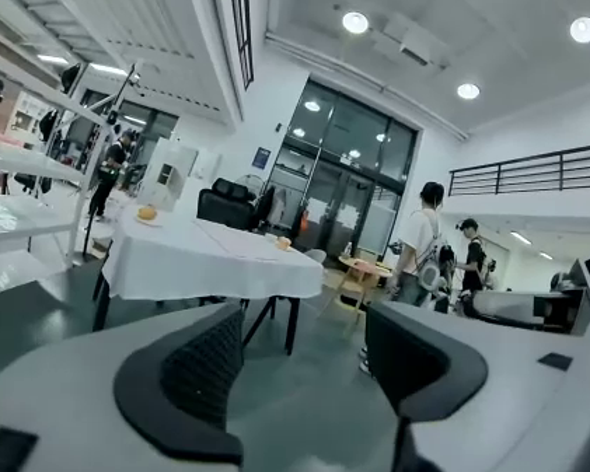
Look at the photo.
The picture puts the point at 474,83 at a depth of 3.0 meters.
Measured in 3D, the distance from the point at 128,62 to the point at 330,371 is 5.0 meters.
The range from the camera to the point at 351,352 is 1.8 meters.
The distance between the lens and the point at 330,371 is 1.5 meters.
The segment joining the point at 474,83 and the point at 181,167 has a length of 6.7 meters.
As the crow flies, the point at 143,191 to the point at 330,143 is 4.4 meters.
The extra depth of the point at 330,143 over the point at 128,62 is 2.6 meters.
